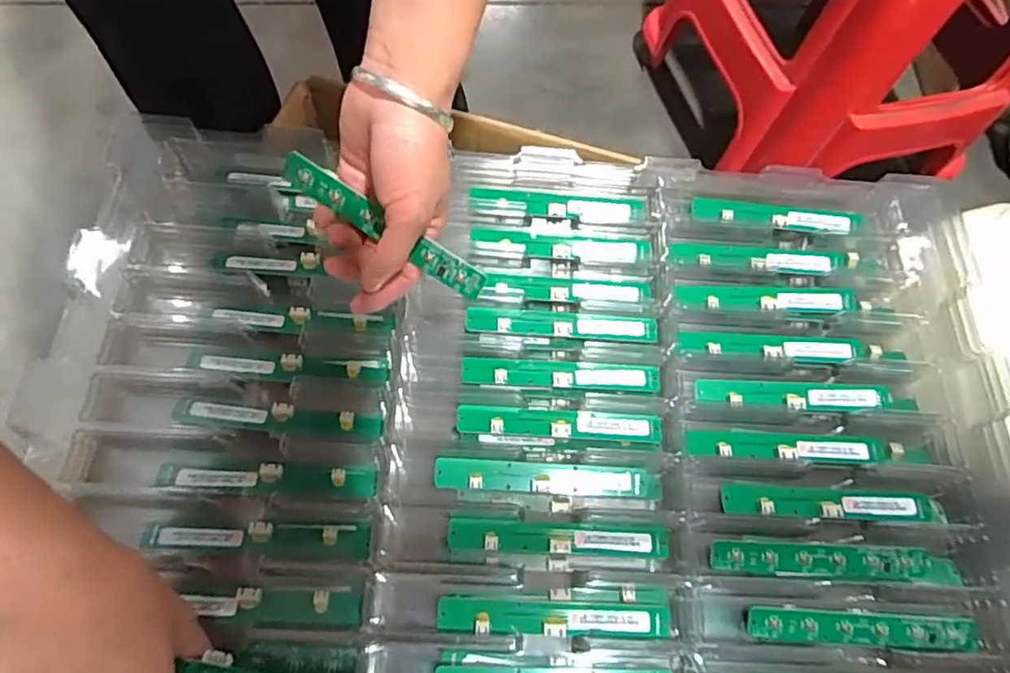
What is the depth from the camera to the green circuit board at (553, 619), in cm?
36.7
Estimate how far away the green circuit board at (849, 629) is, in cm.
37.5
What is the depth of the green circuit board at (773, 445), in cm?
41.8
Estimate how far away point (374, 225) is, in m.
0.36
